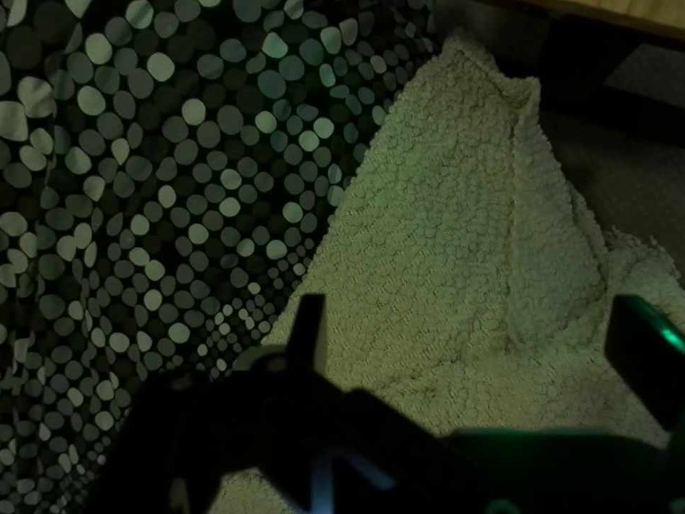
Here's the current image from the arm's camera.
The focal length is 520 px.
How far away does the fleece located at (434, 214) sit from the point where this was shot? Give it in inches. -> Approximately 22.1 inches
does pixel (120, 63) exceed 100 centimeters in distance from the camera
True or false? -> False
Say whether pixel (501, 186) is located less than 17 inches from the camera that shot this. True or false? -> False
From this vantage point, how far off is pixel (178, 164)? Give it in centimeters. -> Approximately 57.2 centimeters
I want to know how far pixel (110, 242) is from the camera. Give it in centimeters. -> Approximately 59.9 centimeters
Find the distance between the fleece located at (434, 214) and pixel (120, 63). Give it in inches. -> Approximately 14.7 inches
